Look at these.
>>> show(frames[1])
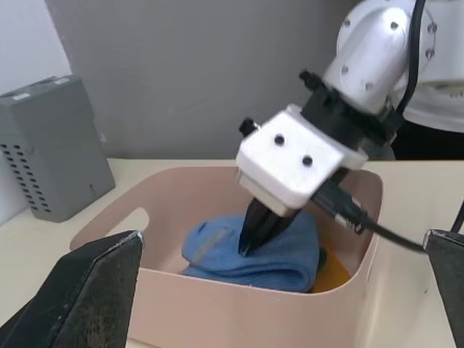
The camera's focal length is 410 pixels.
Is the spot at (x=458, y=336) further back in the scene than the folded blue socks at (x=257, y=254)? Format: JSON {"estimate": false}
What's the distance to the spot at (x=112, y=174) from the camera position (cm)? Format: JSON {"estimate_cm": 68.3}
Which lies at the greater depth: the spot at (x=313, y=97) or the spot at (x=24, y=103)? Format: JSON {"estimate": "spot at (x=24, y=103)"}
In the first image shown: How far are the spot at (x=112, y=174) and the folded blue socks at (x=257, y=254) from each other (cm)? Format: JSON {"estimate_cm": 41.8}
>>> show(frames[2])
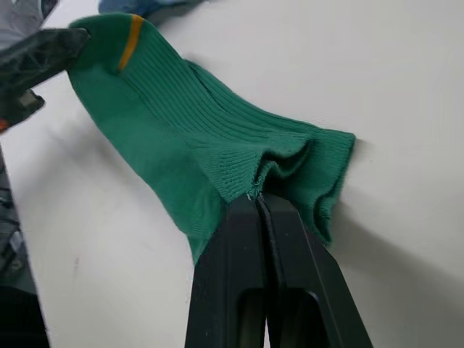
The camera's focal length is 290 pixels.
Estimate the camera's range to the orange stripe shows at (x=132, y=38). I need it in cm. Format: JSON {"estimate_cm": 20.2}
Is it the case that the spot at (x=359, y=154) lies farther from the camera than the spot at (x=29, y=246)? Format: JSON {"estimate": false}
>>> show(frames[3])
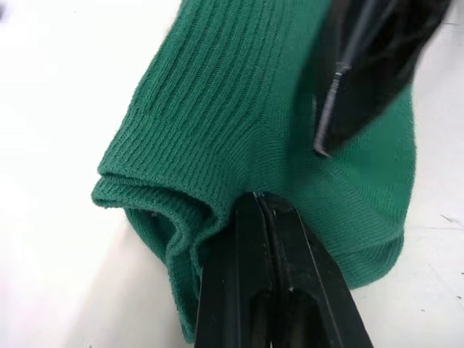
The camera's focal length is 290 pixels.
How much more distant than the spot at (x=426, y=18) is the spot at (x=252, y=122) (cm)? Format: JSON {"estimate_cm": 2.5}
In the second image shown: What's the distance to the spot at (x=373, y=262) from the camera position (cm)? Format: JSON {"estimate_cm": 11.0}
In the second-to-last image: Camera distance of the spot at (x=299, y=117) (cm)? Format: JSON {"estimate_cm": 15.0}
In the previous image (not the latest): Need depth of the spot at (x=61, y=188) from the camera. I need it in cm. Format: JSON {"estimate_cm": 25.4}
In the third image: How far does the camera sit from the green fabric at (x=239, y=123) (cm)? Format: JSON {"estimate_cm": 8.4}
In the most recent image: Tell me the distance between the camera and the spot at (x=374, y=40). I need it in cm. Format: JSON {"estimate_cm": 6.4}
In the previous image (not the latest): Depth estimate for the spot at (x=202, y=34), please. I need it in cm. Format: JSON {"estimate_cm": 22.7}
